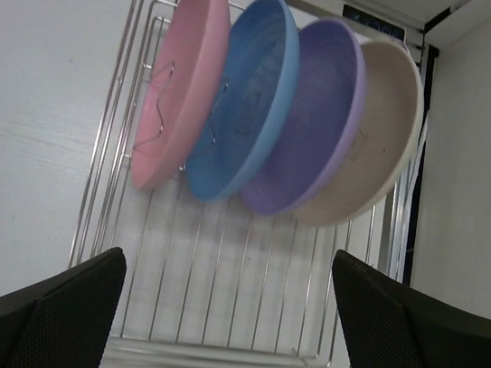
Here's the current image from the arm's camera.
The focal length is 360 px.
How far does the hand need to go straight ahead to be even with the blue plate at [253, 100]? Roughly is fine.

219 millimeters.

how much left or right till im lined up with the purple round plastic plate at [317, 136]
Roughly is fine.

74 millimeters to the right.

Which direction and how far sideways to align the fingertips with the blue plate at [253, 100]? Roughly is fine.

15 millimeters to the right.

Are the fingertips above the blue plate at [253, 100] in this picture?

No.

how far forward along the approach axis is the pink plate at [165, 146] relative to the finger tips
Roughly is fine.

122 millimeters.

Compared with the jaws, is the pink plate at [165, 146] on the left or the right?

Left.

